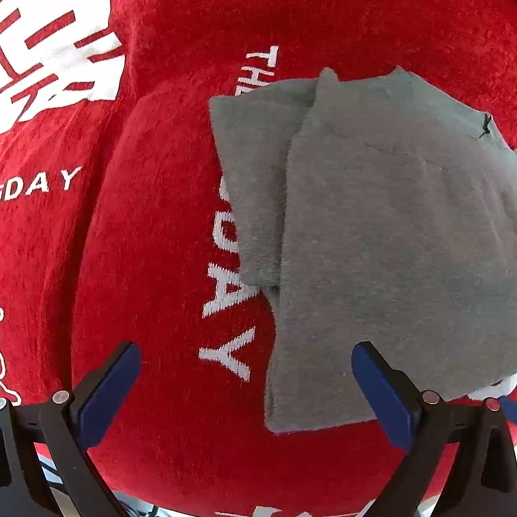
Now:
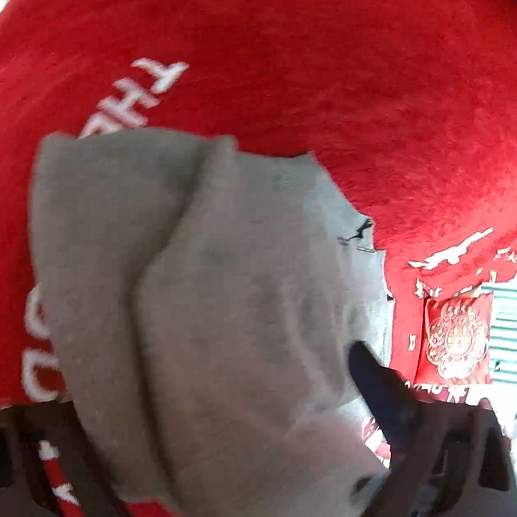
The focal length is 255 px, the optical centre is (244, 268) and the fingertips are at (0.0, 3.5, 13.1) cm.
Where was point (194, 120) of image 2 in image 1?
[303, 72]
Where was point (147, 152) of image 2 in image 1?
[278, 92]
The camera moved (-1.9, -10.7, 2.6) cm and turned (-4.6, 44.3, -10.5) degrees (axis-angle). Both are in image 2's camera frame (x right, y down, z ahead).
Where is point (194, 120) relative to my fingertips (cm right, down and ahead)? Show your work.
In image 1: (303, 72)
Lens distortion: too large to triangulate
Depth by eye ≈ 14.6 cm
Right of the camera ≈ -3.3 cm
Down from the camera ≈ -9.8 cm
From the fingertips = (right, down, depth) - fingertips = (-3.3, -9.8, 14.6) - (0.0, 3.5, 13.1) = (-3.3, -13.3, 1.5) cm
Between the fingers? no
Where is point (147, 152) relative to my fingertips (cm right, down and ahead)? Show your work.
In image 1: (278, 92)
Lens distortion: too large to triangulate
Depth by eye ≈ 12.6 cm
Right of the camera ≈ -5.5 cm
Down from the camera ≈ -6.6 cm
From the fingertips = (right, down, depth) - fingertips = (-5.5, -6.6, 12.6) - (0.0, 3.5, 13.1) = (-5.5, -10.1, -0.5) cm
Between the fingers? no
